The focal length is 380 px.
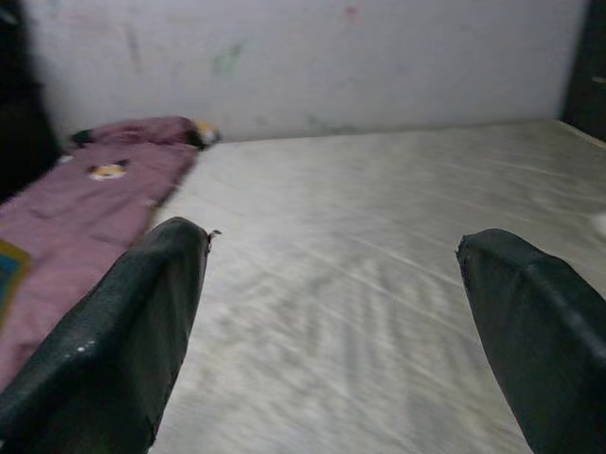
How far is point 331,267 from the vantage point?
72.3cm

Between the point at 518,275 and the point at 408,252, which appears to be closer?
the point at 518,275

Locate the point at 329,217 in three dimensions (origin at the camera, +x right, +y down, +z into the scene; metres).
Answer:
(0.057, -0.013, 0.881)

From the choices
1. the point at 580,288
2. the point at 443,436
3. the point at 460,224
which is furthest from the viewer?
the point at 460,224

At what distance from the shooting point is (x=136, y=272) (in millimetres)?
69

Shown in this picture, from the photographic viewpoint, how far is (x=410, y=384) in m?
0.498

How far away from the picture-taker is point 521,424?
7.8cm

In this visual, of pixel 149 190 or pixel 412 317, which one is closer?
pixel 412 317

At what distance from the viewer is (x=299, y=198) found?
3.184 feet

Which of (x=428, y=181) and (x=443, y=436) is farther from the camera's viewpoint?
(x=428, y=181)

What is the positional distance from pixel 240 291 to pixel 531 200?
683 mm

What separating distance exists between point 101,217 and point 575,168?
1.187 metres

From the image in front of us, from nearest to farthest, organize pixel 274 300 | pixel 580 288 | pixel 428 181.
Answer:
1. pixel 580 288
2. pixel 274 300
3. pixel 428 181

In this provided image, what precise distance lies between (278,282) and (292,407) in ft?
0.816

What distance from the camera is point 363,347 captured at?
0.556m

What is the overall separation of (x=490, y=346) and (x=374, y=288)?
1.924ft

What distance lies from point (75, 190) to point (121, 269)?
3.832 ft

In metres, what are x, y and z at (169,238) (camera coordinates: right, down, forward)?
(-0.029, 0.003, 0.082)

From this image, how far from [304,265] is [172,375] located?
2.160ft

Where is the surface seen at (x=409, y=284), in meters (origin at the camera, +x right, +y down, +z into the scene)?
(0.182, 0.106, 0.664)

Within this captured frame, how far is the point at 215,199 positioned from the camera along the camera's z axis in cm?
100.7

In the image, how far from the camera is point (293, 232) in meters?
0.839

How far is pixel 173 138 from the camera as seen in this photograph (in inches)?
50.50
